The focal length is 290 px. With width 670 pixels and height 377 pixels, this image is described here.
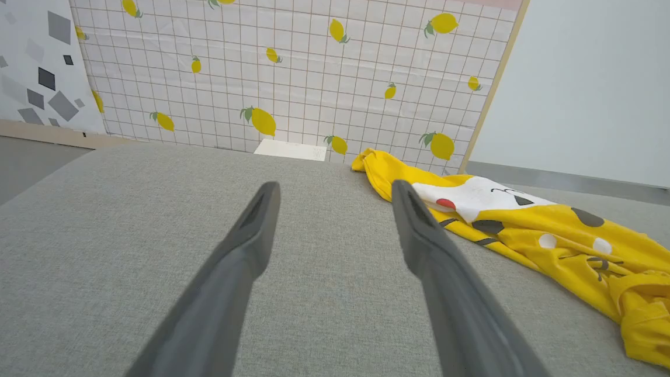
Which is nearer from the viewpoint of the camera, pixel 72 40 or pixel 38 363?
pixel 38 363

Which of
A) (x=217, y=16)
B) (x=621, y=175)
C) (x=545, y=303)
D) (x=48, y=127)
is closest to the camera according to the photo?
(x=545, y=303)

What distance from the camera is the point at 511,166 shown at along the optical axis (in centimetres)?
118.3

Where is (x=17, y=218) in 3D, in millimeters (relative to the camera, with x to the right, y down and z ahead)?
(-338, 33, 281)

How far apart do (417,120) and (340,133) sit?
24.7cm

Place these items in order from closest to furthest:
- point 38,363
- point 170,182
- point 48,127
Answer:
point 38,363 < point 170,182 < point 48,127

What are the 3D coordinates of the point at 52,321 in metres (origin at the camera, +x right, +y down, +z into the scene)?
(-0.215, 0.102, 0.206)

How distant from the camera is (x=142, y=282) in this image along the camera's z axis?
0.241 metres

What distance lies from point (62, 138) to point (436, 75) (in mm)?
1329

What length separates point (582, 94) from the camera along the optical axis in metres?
1.008

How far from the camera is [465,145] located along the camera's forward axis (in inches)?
37.00

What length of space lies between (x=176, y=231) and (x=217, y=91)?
716 mm

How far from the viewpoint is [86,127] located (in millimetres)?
966

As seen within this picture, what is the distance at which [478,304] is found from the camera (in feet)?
0.275

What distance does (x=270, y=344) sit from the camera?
215 mm

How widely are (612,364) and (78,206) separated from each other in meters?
0.531

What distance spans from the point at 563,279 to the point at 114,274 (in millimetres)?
416

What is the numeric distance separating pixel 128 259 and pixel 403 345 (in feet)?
0.817

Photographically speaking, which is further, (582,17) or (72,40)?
(582,17)

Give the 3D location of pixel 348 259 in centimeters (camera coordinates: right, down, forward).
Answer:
(1.2, 6.9, 28.7)

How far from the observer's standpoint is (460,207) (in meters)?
0.339

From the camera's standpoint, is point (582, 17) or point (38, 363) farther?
point (582, 17)

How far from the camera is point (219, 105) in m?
0.905
